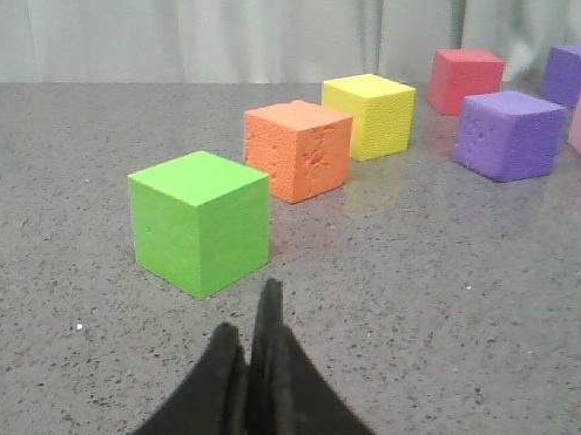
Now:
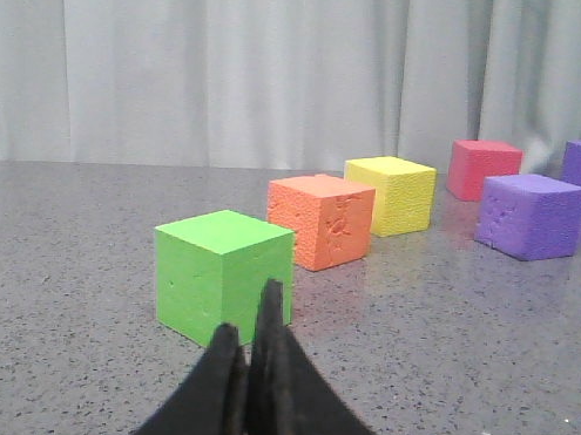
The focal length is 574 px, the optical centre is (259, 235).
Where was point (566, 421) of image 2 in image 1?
[529, 353]
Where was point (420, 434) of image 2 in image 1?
[392, 371]
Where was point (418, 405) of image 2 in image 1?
[391, 342]
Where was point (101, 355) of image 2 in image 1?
[85, 304]
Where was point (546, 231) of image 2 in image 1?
[523, 152]
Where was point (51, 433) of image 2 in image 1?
[41, 386]
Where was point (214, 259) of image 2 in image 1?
[189, 210]
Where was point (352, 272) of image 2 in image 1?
[330, 202]
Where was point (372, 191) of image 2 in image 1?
[350, 119]
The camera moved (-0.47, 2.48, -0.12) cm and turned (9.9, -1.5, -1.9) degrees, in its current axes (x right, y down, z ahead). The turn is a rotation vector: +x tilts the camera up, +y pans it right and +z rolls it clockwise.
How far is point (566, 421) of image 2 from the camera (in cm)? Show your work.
Match in image 1: (529, 353)
Lens distortion: small
Corrected for the turn = (529, 353) rotated by (-9.9, 1.5, 1.9) degrees = (557, 474)
Shift in y = 474 - 421 = 53 px
Pixels from centre = 474 - 235 = 239 px
Depth = (focal length * move down - pixels from centre * move ahead) / shift = (574 * 2.48 - 239 * (-0.12)) / 53 = (1423.52 - (-28.68)) / 53 = 1452.2 / 53 = 27.4 cm
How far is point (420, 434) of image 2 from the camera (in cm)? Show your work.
Match in image 1: (392, 371)
Lens distortion: small
Corrected for the turn = (392, 371) rotated by (-9.9, 1.5, 1.9) degrees = (410, 488)
Shift in y = 488 - 434 = 54 px
Pixels from centre = 488 - 235 = 253 px
Depth = (focal length * move down - pixels from centre * move ahead) / shift = (574 * 2.48 - 253 * (-0.12)) / 54 = (1423.52 - (-30.36)) / 54 = 1453.88 / 54 = 26.9 cm
